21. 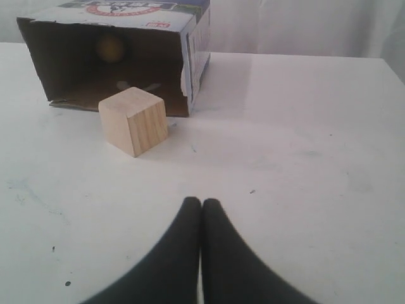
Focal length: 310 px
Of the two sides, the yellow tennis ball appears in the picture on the left.
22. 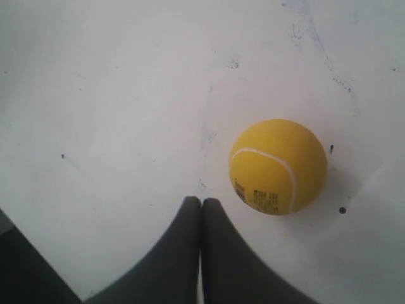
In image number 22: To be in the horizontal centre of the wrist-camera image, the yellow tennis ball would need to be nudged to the left.
